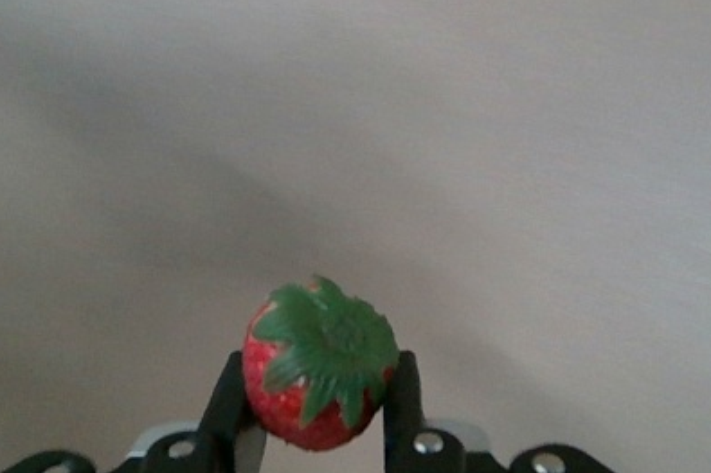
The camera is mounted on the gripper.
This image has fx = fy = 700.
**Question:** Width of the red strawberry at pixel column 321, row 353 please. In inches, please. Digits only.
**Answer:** 1.2

